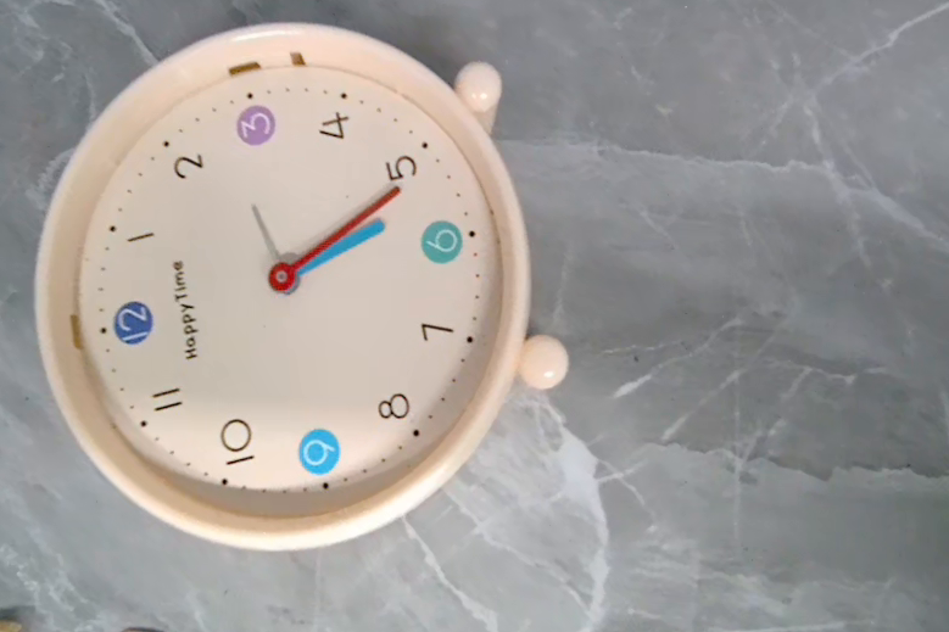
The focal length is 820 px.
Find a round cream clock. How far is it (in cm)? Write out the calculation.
Pixel: (279, 300)
Edge pixels: (226, 33), (348, 538)
Span in the image = sqrt((348 - 226)^2 + (538 - 33)^2) = 520 px
Physical span ≈ 12.4 cm
Depth = focal length * physical span / span in the image = 820 * 12.4 / 520 = 19.6 cm
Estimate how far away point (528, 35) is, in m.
0.246
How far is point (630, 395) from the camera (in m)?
0.226
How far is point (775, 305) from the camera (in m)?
0.227
